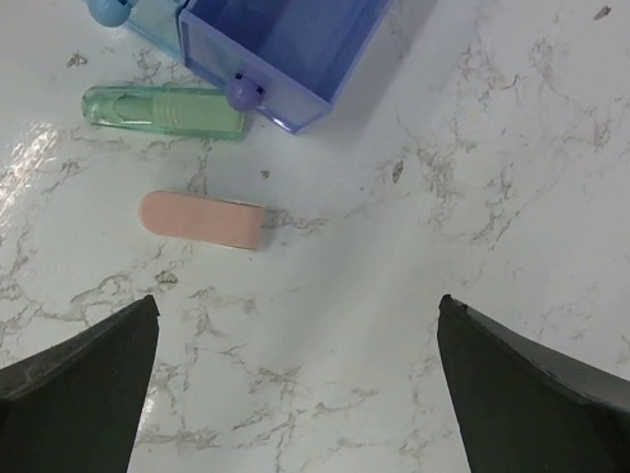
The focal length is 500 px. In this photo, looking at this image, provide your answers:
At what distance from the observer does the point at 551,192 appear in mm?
327

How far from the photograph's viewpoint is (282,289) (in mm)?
294

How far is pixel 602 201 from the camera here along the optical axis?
1.100 feet

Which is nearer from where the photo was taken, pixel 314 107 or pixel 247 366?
pixel 314 107

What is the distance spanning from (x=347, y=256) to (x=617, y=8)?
24.4cm

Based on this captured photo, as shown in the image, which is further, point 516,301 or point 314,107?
point 516,301

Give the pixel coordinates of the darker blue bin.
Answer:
(305, 4)

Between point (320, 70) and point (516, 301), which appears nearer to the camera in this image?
point (320, 70)

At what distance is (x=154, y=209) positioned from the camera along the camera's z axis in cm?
24.0

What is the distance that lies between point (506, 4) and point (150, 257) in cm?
26.7

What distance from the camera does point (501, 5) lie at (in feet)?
1.030

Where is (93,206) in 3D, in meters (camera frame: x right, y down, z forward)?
(-0.122, -0.016, 0.271)

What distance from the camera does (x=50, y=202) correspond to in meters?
0.266

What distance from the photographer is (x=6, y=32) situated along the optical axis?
0.258 meters

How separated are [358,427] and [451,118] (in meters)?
0.200

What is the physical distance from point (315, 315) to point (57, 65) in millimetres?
200

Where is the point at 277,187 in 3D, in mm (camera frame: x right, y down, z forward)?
(-22, -28, 291)

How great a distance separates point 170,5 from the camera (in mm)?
202
